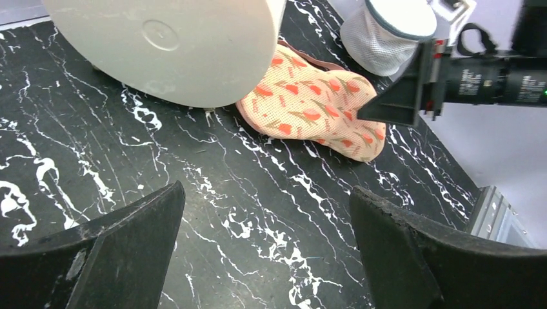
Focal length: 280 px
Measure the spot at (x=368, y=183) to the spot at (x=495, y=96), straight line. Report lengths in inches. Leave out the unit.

9.5

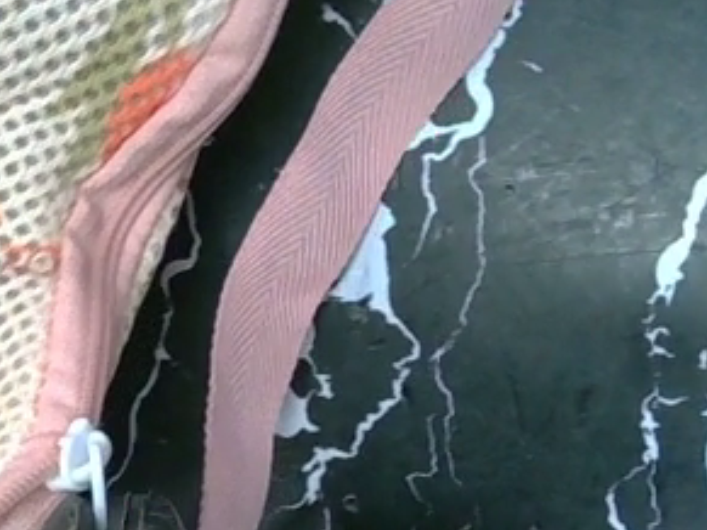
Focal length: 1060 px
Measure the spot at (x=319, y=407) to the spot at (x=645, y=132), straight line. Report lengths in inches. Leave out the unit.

2.9

